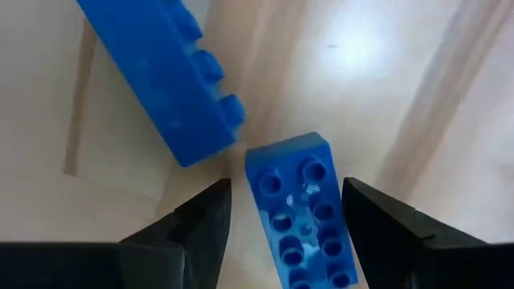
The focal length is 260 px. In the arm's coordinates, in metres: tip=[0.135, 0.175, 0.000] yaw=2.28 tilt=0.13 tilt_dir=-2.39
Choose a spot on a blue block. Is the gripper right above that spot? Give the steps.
Blue block: at (301, 209)
Where the gripper would land: (285, 190)
Offset right in the picture ~ 0.005 m
Offset up in the picture ~ -0.005 m
Picture right, in the arm's axes = (cos(yaw), sin(yaw)) = (cos(2.28), sin(2.28)) = (-0.651, 0.759)
Picture up, in the arm's axes = (-sin(yaw), cos(yaw)) = (-0.759, -0.651)
Move = offset right * picture right + offset up * picture up = 0.005 * (-0.651, 0.759) + (-0.005) * (-0.759, -0.651) = (0.001, 0.007) m
New position = tip + move = (0.135, 0.175) + (0.001, 0.007) = (0.136, 0.182) m
Distance to move = sqrt(0.001**2 + 0.007**2) = 0.007 m
Lined up (within 0.02 m)? 0.007 < 0.02, so yes
